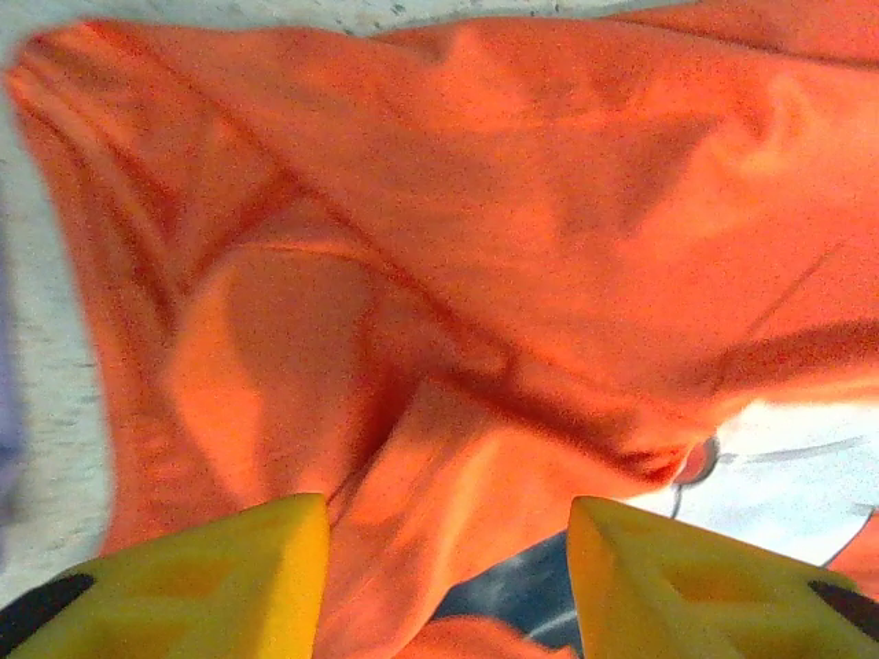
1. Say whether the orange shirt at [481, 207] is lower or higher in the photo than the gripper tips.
higher
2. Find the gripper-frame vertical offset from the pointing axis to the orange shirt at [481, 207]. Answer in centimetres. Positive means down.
-3.3
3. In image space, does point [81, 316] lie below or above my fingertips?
above
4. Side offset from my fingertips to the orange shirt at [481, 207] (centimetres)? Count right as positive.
0.9
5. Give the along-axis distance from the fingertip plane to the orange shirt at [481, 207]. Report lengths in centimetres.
8.8
